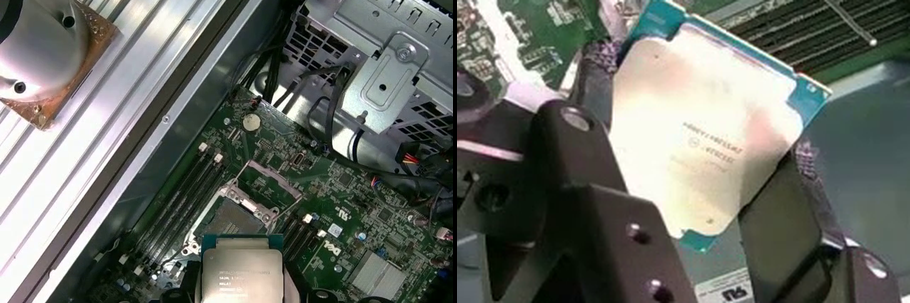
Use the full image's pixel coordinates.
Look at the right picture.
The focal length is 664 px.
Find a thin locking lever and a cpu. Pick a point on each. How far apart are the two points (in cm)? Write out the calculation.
Thin locking lever: at (837, 7), depth: about 29.7 cm
Cpu: at (706, 127), depth: about 14.5 cm
Gap in the image plane: about 9.9 cm
Depth gap = 29.7 - 14.5 = 15.2 cm
Total distance = sqrt(gap in the image plane^2 + depth gap^2) = sqrt(9.9^2 + 15.2^2) = 18.1 cm
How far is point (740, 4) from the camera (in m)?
0.297
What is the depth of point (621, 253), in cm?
8.2
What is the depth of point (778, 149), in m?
0.148
